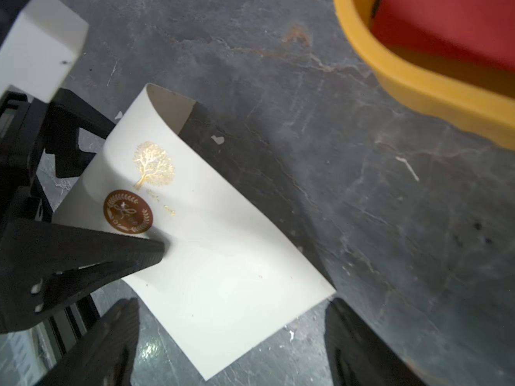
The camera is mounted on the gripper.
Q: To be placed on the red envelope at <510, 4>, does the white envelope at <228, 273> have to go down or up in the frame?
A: Up
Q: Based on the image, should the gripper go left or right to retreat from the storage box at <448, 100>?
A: Left
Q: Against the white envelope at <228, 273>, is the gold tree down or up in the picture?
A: Up
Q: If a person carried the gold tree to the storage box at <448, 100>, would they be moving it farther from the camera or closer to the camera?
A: Closer
